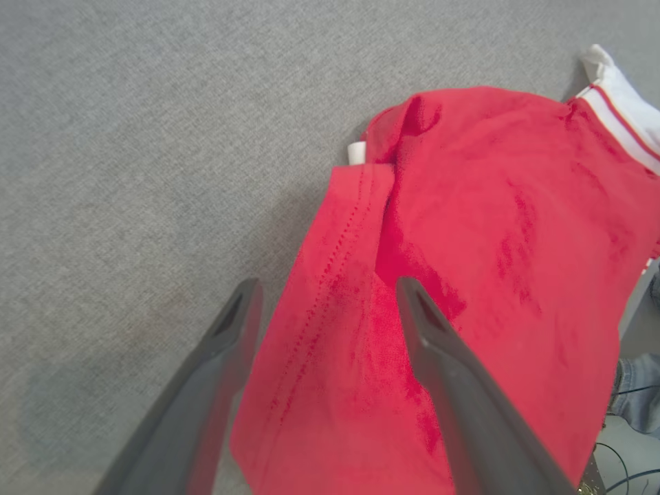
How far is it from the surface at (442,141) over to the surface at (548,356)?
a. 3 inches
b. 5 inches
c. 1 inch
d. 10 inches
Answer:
b
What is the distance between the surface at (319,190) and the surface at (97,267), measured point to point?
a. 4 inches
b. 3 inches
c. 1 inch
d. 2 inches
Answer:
a
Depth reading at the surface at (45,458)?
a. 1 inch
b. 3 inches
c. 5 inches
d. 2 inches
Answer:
c
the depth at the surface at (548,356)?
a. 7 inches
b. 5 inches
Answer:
a
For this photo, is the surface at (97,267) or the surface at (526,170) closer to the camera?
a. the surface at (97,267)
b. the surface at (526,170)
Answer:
a
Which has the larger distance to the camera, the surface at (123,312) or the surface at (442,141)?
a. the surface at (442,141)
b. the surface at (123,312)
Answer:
a
